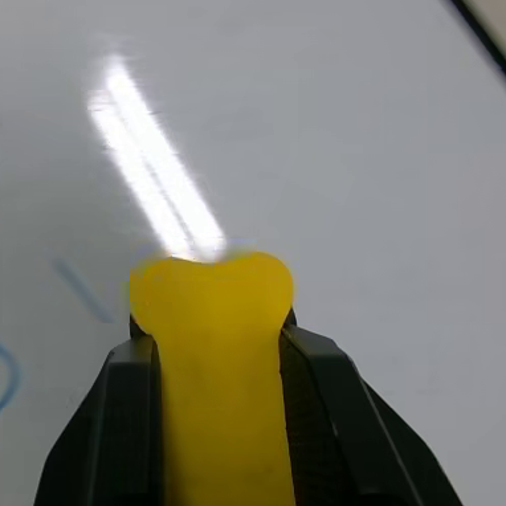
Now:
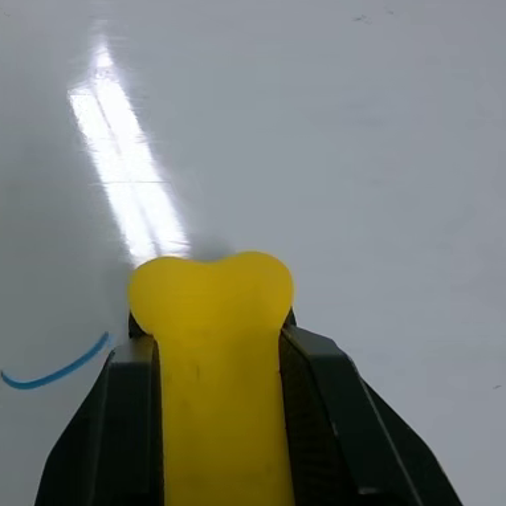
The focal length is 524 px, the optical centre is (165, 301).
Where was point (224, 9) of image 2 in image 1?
[124, 43]
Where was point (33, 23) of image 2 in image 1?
out of view
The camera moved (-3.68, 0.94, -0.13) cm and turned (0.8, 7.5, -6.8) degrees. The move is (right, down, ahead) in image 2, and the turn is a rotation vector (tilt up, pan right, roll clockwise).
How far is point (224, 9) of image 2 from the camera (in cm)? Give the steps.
Match in image 1: (124, 43)
Lens distortion: small
Without the rotation = (124, 43) rotated by (-0.8, -7.5, 6.8) degrees = (86, 41)
Shift in x = 86 − 224 = -138 px
Pixels from centre = 86 − 165 = -79 px
Depth = (focal length × move right − pixels from centre × move ahead) ÷ shift = (524 × (-3.68) − (-79) × (-0.13)) ÷ (-138) = (-1928.32 − 10.27) ÷ (-138) = -1938.59 ÷ (-138) = 14.0 cm
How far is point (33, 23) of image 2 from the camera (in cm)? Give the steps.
Match in image 1: out of view, so can't triangulate
Depth ≈ 13.2 cm
